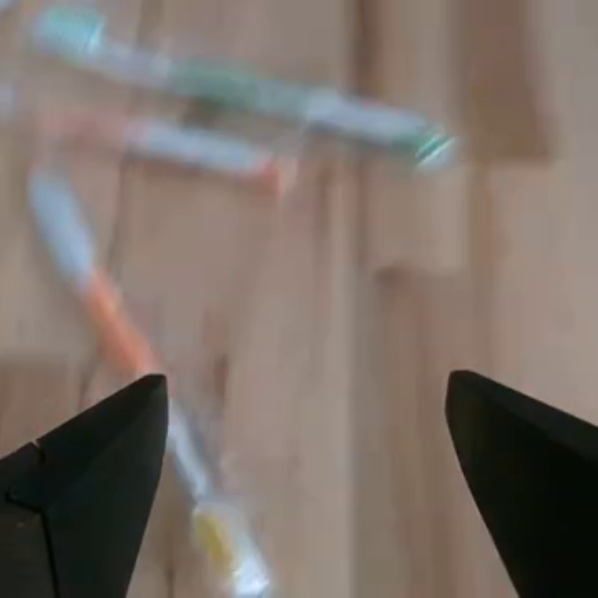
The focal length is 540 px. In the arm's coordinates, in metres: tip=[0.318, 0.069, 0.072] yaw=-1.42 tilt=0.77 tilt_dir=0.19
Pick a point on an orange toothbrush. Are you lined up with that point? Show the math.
Orange toothbrush: pixel (115, 324)
Spot straight below the gripper: (307, 445)
Error right in the picture ~ -0.069 m
Error up in the picture ~ 0.043 m
Picture right, in the arm's axes = (cos(yaw), sin(yaw)) = (cos(-1.42), sin(-1.42)) = (0.150, -0.989)
Picture up, in the arm's axes = (-sin(yaw), cos(yaw)) = (0.989, 0.150)
Move = error right * picture right + error up * picture up = -0.069 * (0.150, -0.989) + 0.043 * (0.989, 0.150) = (0.032, 0.075) m
Goal = tip + move = (0.318, 0.069) + (0.032, 0.075) = (0.350, 0.144) m
Distance to move = sqrt(0.032**2 + 0.075**2) = 0.082 m
Lined up (within 0.02 m)? 0.082 >= 0.02, so no
